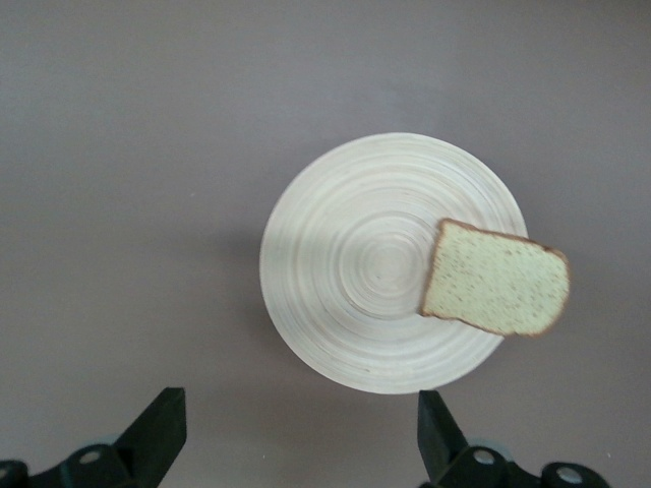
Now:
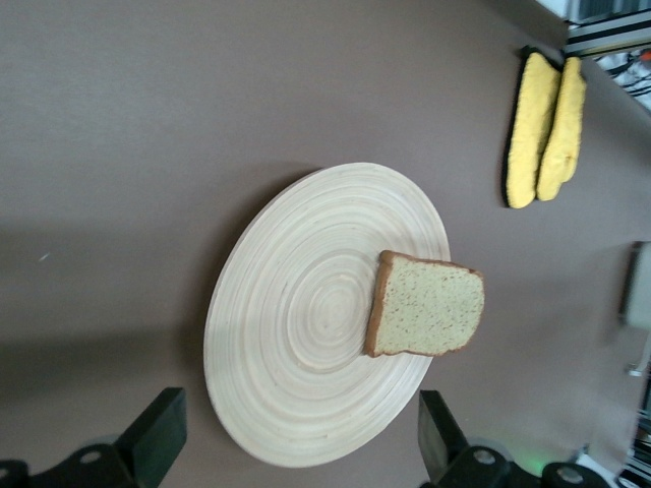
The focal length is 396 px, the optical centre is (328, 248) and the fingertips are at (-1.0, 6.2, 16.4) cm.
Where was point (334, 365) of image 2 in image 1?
[386, 314]
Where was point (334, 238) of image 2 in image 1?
[384, 200]
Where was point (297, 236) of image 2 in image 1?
[343, 194]
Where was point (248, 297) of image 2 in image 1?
[299, 235]
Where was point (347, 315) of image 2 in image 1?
[402, 273]
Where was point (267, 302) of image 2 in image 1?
[318, 243]
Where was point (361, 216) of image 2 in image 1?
[413, 182]
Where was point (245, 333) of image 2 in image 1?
[297, 262]
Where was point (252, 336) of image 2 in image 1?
[304, 266]
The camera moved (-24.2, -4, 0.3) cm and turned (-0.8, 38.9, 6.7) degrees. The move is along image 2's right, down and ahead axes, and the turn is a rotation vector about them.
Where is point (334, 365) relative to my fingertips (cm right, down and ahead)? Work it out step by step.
Match in image 1: (386, 314)
Lens distortion: small
Without the rotation = (386, 314) rotated by (0.8, -38.9, -6.7) degrees = (104, 327)
Disparity in x = 104 - 334 = -230 px
Pixels from centre = 104 - 328 = -224 px
Depth = (focal length × move right - pixels from centre × move ahead) / disparity = (396 × (-24.2) - (-224) × 0.3) / (-230) = (-9583.2 - (-67.2)) / (-230) = -9516 / (-230) = 41.4 cm
Right of the camera = (x - centre x) × depth / focal length = (334 - 328) × 41.4 / 396 = 0.6 cm
Down from the camera = (y - centre y) × depth / focal length = (365 - 248) × 41.4 / 396 = 12.2 cm
Offset = (right, down, depth) - fingertips = (0.6, 12.2, 41.4) - (-1.0, 6.2, 16.4) = (1.6, 6.0, 25.0) cm
Would the fingertips close on that exact spot? no
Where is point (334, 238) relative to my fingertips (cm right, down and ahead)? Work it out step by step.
Match in image 1: (384, 200)
Lens distortion: small
Without the rotation = (384, 200) rotated by (0.8, -38.9, -6.7) degrees = (84, 197)
Disparity in x = 84 - 334 = -250 px
Pixels from centre = 84 - 328 = -244 px
Depth = (focal length × move right - pixels from centre × move ahead) / disparity = (396 × (-24.2) - (-244) × 0.3) / (-250) = (-9583.2 - (-73.2)) / (-250) = -9510 / (-250) = 38.0 cm
Right of the camera = (x - centre x) × depth / focal length = (334 - 328) × 38.0 / 396 = 0.6 cm
Down from the camera = (y - centre y) × depth / focal length = (238 - 248) × 38.0 / 396 = -1.0 cm
Offset = (right, down, depth) - fingertips = (0.6, -1.0, 38.0) - (-1.0, 6.2, 16.4) = (1.6, -7.2, 21.6) cm
Would the fingertips close on that exact spot? no
